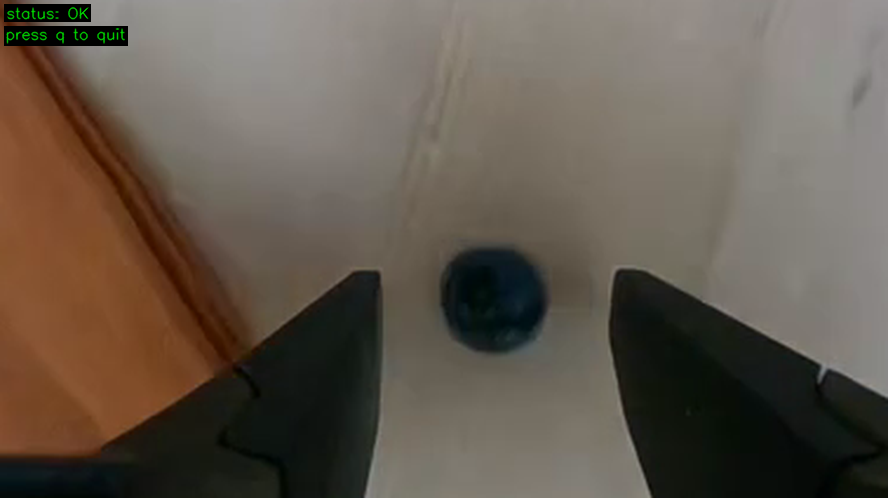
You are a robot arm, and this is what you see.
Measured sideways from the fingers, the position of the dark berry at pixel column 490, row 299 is 0.003 m right.
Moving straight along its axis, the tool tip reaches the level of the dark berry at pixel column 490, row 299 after 0.009 m.
